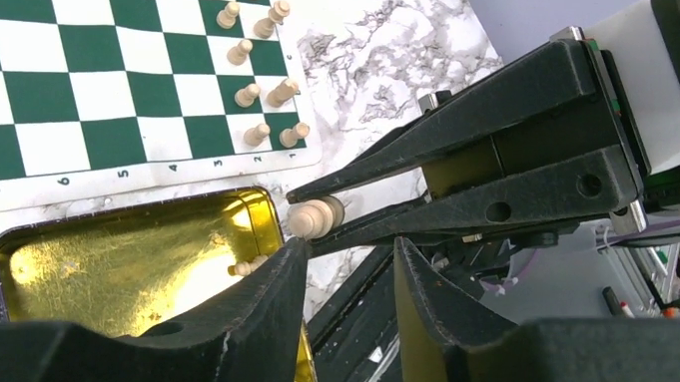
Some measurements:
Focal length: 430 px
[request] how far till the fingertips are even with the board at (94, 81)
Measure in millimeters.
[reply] 188 millimeters
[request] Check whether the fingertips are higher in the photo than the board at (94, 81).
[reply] No
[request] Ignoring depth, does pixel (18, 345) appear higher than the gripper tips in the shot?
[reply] No
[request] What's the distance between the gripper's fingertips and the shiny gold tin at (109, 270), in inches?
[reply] 9.2 inches
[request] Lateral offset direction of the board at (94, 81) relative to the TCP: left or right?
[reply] Left
